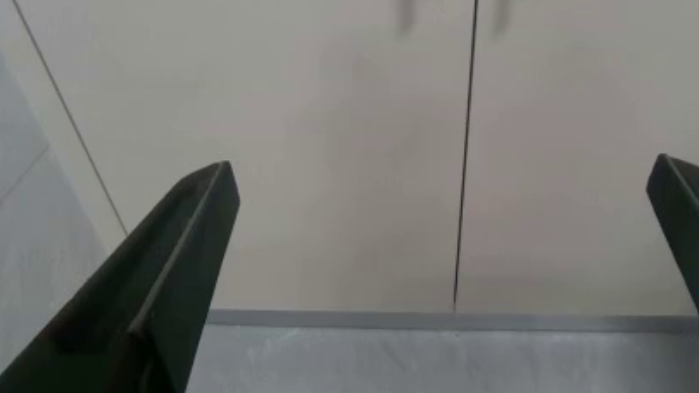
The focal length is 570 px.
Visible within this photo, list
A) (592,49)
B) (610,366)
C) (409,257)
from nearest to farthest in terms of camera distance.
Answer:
(592,49)
(409,257)
(610,366)

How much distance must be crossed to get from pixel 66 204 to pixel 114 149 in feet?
0.331

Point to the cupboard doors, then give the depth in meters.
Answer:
(283, 92), 0.549 meters

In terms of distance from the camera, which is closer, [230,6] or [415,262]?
[230,6]

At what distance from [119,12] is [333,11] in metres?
0.190

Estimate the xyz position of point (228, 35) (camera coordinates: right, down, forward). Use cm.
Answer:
(-10.5, -14.4, 51.5)

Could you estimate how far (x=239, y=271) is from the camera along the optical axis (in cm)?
74.9

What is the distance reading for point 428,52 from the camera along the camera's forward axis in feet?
1.645

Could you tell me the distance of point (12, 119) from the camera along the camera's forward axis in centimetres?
58.5

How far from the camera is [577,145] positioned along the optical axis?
0.552 meters

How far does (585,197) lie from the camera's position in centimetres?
59.8

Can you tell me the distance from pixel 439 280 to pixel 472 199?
152 mm

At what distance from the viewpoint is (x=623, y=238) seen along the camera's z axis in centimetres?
63.6

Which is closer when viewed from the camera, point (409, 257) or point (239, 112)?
point (239, 112)

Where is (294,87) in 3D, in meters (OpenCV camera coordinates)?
(-0.050, -0.104, 0.545)

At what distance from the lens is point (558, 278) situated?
0.699 m

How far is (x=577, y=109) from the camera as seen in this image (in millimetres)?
524
